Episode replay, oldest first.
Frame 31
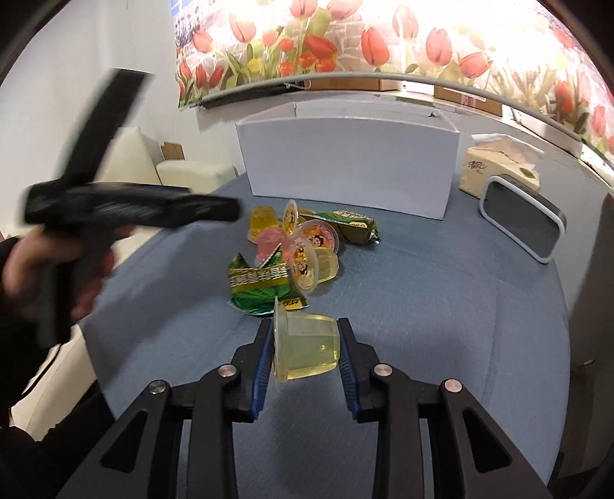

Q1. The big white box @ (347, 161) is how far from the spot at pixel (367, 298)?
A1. about 16.5 cm

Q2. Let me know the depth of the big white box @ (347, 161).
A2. about 26.0 cm

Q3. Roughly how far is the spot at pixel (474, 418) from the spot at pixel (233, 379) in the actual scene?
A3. about 8.0 cm

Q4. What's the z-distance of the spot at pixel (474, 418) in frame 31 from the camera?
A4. about 4.5 cm

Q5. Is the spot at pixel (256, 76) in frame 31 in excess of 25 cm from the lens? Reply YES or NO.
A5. YES

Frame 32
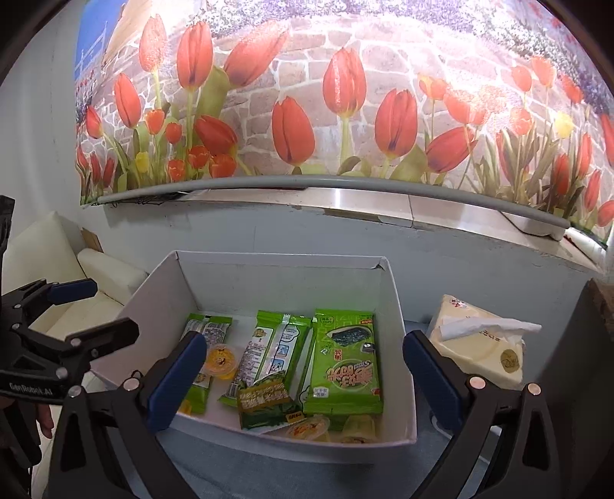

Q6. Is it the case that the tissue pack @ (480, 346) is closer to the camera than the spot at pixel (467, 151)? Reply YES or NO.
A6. YES

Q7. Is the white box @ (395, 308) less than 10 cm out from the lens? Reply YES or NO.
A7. NO

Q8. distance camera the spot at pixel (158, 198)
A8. about 46.6 cm

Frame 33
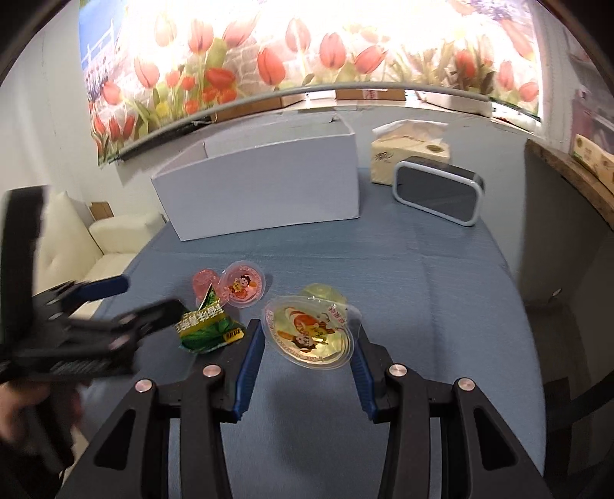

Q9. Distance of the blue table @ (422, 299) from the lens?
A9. about 20.4 cm

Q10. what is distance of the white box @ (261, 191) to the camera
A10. about 29.0 cm

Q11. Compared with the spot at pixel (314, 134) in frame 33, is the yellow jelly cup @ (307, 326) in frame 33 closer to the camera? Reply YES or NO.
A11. YES

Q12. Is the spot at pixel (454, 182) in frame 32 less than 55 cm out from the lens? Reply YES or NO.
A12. YES

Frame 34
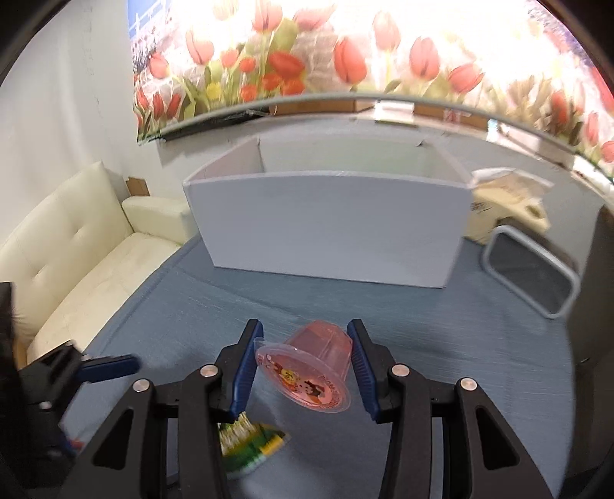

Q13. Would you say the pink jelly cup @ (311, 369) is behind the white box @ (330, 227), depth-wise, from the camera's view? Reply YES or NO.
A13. NO

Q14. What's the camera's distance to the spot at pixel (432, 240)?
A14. about 19.1 cm

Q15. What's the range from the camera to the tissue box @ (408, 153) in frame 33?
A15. about 31.5 cm

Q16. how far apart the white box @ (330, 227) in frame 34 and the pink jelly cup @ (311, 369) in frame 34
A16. about 14.4 cm

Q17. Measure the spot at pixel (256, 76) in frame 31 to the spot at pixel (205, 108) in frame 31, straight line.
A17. about 34.3 cm

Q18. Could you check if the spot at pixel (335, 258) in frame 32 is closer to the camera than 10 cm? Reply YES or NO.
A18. NO

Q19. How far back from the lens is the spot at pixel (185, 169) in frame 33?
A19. about 26.2 cm

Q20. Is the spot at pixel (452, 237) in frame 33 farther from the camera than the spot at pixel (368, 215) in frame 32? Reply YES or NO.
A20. NO

